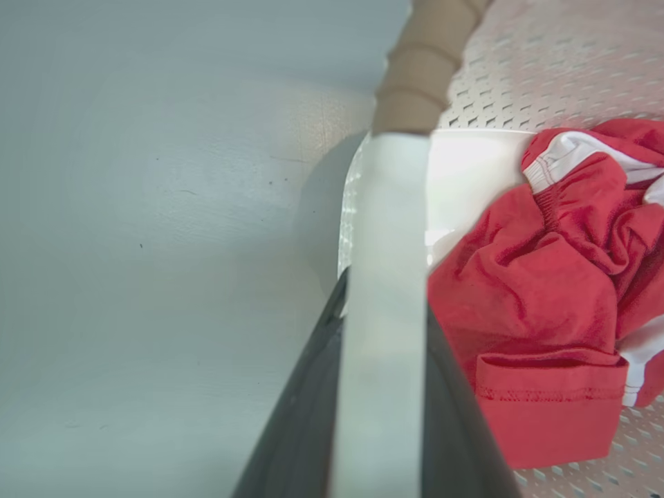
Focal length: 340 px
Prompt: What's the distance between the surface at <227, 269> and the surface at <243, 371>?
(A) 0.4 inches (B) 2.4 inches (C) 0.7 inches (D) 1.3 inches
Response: B

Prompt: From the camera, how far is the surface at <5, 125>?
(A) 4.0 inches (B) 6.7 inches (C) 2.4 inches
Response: B

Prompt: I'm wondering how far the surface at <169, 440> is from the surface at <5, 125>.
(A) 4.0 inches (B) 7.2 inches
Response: B

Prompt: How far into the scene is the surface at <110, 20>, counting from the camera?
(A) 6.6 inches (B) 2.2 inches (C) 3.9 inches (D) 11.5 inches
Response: A

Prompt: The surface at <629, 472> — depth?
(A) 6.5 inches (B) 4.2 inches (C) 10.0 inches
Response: A

